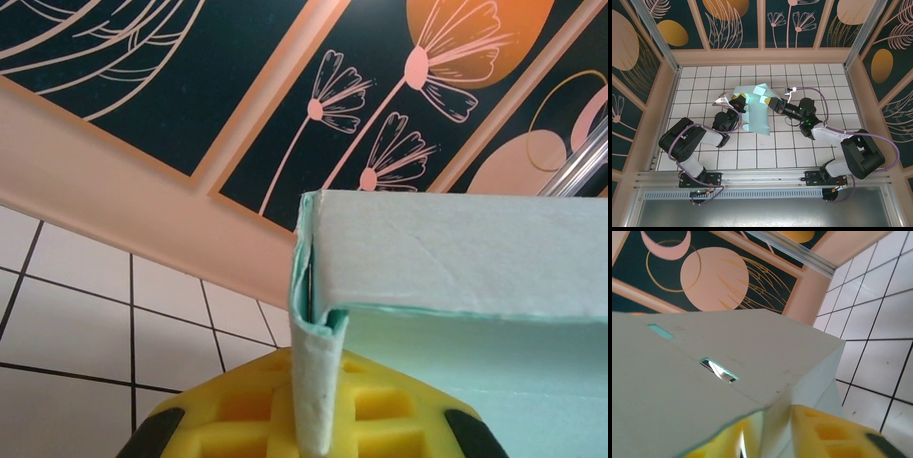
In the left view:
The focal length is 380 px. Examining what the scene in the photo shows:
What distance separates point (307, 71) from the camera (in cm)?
47.4

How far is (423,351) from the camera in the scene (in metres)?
0.097

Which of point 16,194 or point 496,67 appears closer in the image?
point 16,194

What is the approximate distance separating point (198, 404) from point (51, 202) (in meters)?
0.463

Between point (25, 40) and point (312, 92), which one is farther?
point (312, 92)

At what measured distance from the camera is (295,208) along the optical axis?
56.8cm

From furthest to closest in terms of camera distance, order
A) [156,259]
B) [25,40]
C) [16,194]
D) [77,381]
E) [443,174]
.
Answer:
[443,174], [156,259], [16,194], [25,40], [77,381]

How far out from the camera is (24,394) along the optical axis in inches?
9.81

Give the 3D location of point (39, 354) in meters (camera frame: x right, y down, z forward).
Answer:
(-0.197, 0.092, 0.279)

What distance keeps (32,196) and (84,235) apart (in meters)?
0.068

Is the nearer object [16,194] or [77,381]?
[77,381]

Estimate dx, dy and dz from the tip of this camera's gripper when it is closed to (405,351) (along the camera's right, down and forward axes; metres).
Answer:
(0.025, -0.004, 0.002)

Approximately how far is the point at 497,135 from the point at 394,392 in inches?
27.11

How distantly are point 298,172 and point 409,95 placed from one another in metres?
0.197

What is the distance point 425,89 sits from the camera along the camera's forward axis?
550 mm

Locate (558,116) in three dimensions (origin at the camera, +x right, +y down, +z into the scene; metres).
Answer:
(0.469, -0.208, 0.679)

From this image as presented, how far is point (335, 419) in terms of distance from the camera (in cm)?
6.1

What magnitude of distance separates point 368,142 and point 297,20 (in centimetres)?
19.5

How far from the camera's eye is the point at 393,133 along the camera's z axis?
1.860 feet

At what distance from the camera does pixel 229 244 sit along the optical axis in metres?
0.555

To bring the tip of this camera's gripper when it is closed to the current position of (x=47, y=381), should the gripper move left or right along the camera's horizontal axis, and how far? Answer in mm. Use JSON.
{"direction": "left", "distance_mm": 184}

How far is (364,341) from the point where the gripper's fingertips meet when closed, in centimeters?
1.6

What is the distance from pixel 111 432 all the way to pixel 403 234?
29.3 centimetres

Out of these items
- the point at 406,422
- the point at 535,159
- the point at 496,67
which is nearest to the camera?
the point at 406,422

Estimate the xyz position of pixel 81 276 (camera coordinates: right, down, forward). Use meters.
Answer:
(-0.222, 0.045, 0.374)

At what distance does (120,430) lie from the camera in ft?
0.890

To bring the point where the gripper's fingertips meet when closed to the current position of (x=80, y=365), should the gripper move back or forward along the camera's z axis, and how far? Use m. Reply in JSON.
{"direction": "forward", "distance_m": 0.199}
